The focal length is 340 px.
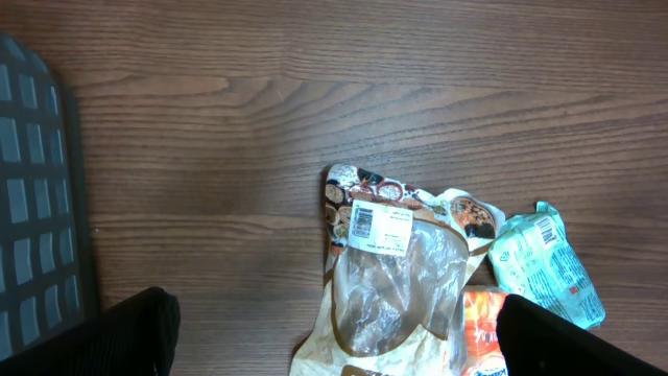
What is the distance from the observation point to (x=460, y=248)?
0.276 metres

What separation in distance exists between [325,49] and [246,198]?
0.152m

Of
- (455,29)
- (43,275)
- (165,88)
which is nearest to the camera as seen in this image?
(43,275)

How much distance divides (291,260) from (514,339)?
0.241 meters

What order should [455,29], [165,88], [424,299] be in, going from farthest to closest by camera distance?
[455,29]
[165,88]
[424,299]

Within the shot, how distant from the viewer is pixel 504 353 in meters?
0.093

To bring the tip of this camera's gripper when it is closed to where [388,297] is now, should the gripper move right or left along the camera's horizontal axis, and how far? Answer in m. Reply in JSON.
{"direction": "right", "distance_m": 0.045}

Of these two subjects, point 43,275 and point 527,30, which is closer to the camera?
point 43,275

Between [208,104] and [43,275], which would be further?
[208,104]

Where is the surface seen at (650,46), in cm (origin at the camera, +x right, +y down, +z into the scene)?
(31.4, -14.2, 33.6)

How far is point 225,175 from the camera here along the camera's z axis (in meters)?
0.303

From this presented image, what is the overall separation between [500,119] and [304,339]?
0.280 metres

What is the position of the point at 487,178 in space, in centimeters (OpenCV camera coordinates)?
(14.7, -1.1, 32.6)

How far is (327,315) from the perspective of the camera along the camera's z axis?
12.12 inches

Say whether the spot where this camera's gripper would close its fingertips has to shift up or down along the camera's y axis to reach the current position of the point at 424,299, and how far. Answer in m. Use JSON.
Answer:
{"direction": "down", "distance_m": 0.055}

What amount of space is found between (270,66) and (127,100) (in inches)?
5.02

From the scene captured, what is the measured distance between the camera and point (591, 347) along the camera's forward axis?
6.5 centimetres

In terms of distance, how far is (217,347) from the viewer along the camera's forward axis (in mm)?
309

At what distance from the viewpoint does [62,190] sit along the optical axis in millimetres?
244

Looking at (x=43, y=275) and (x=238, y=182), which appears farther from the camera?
(x=238, y=182)

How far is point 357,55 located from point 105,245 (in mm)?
281

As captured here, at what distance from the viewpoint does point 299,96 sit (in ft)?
1.004

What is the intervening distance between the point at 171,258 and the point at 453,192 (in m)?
0.252

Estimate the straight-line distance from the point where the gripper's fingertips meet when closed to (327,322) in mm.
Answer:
227

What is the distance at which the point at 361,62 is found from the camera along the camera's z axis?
31.0cm

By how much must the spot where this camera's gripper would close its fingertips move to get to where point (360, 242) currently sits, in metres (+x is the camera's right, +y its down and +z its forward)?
(0.021, 0.010, 0.180)

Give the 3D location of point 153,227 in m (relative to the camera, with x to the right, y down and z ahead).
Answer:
(-0.161, 0.034, 0.299)
